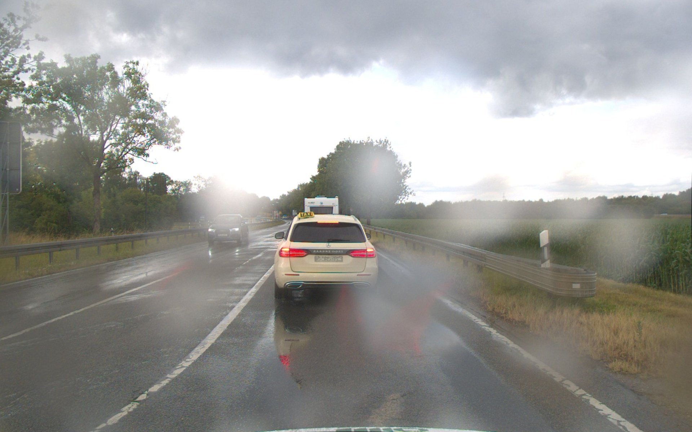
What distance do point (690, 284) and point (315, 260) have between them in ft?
41.4

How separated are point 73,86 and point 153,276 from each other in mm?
25116

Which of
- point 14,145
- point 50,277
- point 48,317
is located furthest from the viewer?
point 14,145

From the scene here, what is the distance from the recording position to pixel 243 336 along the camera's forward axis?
7.25 metres

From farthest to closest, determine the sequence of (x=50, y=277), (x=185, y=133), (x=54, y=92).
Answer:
(x=185, y=133)
(x=54, y=92)
(x=50, y=277)

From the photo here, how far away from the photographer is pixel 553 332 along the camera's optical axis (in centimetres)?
721

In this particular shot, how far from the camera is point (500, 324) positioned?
9114mm

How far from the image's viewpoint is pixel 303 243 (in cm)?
951

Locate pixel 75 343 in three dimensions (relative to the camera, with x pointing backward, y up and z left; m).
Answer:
(-6.97, -1.49, 3.31)

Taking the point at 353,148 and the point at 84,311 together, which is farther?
the point at 353,148

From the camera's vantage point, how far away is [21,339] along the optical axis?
7218 millimetres

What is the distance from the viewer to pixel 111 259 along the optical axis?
21.4 meters

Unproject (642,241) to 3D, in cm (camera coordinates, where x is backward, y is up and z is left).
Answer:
(-1969, -95, -983)

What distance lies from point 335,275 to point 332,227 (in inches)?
29.9

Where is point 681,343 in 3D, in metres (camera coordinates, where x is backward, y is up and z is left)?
(-6.21, -1.34, -3.52)

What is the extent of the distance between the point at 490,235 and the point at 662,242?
17.0 meters

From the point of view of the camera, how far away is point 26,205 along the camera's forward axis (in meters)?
57.3

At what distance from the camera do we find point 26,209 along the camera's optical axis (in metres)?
57.7

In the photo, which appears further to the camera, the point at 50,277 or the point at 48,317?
the point at 50,277

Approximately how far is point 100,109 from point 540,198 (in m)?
33.9

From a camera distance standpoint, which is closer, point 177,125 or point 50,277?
point 50,277

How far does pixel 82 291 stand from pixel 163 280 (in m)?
2.49

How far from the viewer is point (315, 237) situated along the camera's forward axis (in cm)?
955
